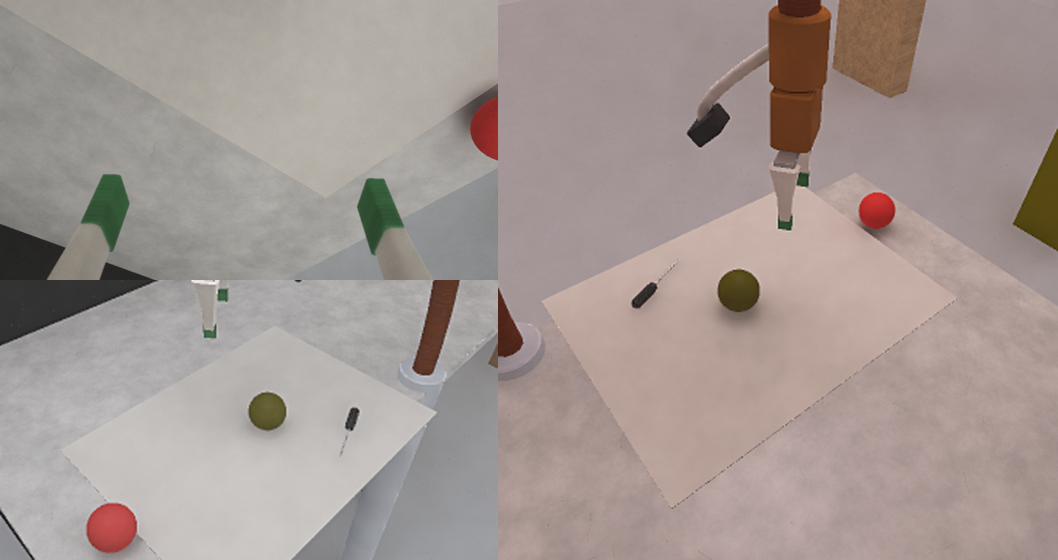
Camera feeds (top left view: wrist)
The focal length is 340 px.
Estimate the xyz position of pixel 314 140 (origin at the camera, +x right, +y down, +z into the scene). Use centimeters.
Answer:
(7.7, 0.1, 39.4)

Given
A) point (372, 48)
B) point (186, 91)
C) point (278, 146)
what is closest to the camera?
point (372, 48)

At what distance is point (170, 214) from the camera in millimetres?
501

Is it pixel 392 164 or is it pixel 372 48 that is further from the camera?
pixel 392 164

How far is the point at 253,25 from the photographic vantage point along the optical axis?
1.002 feet

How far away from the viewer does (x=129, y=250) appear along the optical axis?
1.868ft

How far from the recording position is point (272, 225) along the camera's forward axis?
1.676 feet

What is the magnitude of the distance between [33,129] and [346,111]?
0.361 meters

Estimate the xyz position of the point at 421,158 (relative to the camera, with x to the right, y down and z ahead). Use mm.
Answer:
(210, 22, 410)

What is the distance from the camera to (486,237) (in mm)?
1995

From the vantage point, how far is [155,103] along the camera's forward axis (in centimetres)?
36.9

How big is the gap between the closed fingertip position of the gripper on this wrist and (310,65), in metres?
0.231

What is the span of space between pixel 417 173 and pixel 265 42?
0.263 metres

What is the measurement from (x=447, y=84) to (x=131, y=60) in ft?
1.034

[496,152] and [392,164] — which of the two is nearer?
[496,152]

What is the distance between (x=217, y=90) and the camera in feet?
1.156

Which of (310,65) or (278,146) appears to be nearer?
(310,65)

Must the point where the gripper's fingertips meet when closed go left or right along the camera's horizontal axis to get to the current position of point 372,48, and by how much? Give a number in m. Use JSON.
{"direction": "right", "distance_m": 0.117}

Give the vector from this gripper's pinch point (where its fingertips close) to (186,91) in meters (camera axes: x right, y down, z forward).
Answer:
(-0.064, -0.070, 0.227)

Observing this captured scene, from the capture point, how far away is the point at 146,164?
43.2cm

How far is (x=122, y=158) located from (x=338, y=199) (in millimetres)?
291

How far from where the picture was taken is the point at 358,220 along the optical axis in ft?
1.625

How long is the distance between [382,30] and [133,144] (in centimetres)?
30.0

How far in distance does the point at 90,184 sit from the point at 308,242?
336mm

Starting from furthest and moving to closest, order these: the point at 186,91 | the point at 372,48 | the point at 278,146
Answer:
the point at 278,146
the point at 186,91
the point at 372,48

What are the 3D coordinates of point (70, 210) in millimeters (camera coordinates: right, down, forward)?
(-265, 106, 503)
